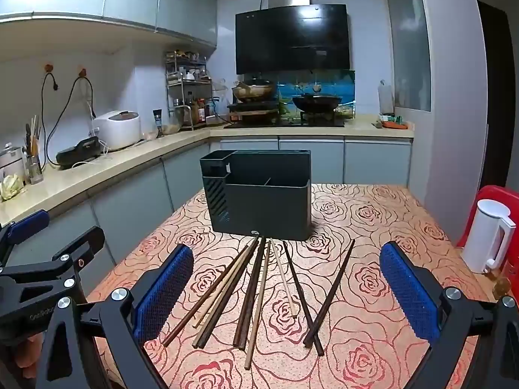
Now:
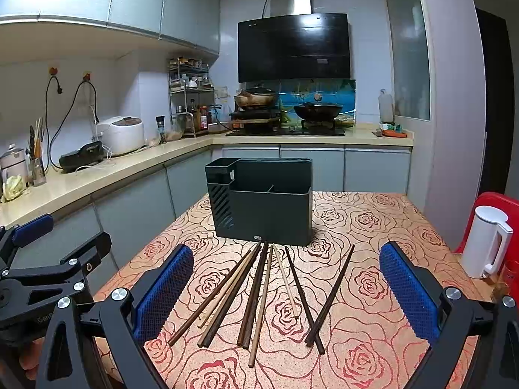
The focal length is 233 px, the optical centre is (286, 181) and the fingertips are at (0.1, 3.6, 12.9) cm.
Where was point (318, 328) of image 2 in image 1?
[317, 328]
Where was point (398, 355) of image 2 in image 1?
[399, 356]
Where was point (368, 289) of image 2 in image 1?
[368, 286]
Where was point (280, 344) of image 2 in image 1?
[277, 345]
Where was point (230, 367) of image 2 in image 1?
[225, 369]
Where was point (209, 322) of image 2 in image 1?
[204, 322]
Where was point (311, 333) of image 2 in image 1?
[309, 333]
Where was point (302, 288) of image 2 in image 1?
[300, 286]
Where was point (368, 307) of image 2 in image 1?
[369, 305]
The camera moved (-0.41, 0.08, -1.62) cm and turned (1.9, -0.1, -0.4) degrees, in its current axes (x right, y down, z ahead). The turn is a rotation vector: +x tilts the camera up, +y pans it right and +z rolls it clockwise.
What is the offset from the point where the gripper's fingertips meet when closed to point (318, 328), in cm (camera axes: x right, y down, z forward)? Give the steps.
In image 1: (317, 328)
Lens distortion: large, but it has little effect on this depth
Corrected for the turn = (317, 328) rotated by (-1.9, 0.1, 0.4) degrees = (317, 339)
Disparity in y = 339 - 328 = 11 px
Pixels from centre = 339 - 181 = 158 px
Depth = (focal length * move down - pixels from centre * move ahead) / disparity = (233 * 0.08 - 158 * (-1.62)) / 11 = (18.64 - (-255.96)) / 11 = 274.6 / 11 = 25.0 cm
Right of the camera ≈ 4.0 cm
Down from the camera ≈ 18.6 cm
Offset = (right, down, depth) - fingertips = (4.0, 18.6, 25.0) - (0.1, 3.6, 12.9) = (3.9, 15.0, 12.1) cm
Would closing now pinch that exact spot? no
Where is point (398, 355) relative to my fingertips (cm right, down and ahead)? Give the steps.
In image 1: (399, 356)
Lens distortion: too large to triangulate
Depth by eye ≈ 19.7 cm
Right of the camera ≈ 13.5 cm
Down from the camera ≈ 21.0 cm
Offset = (right, down, depth) - fingertips = (13.5, 21.0, 19.7) - (0.1, 3.6, 12.9) = (13.4, 17.4, 6.8) cm
Would closing now pinch that exact spot? no
